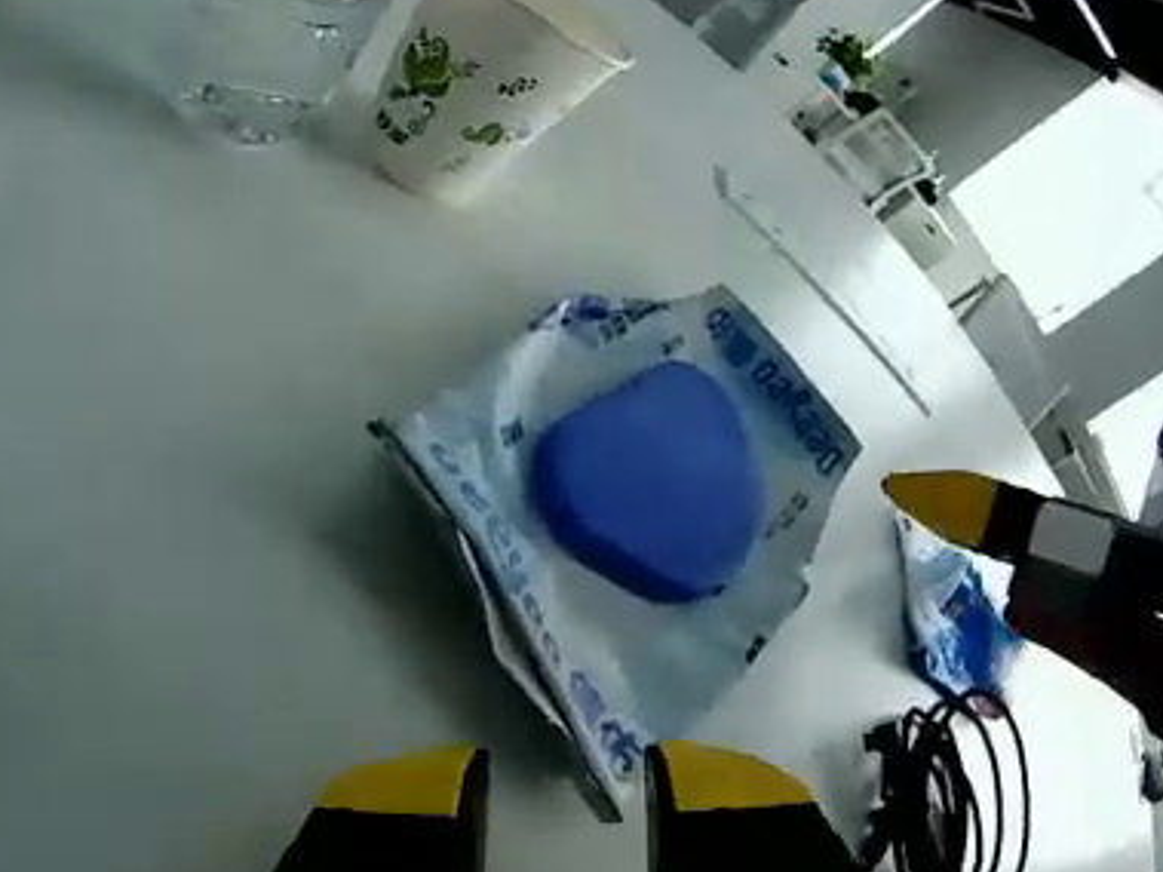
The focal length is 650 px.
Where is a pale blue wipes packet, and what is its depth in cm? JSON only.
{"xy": [642, 486], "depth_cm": 19.4}
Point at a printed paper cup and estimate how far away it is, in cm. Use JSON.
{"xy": [489, 66], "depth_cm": 16.6}
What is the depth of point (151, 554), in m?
0.11
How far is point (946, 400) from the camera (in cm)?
61.1
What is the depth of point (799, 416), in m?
0.27
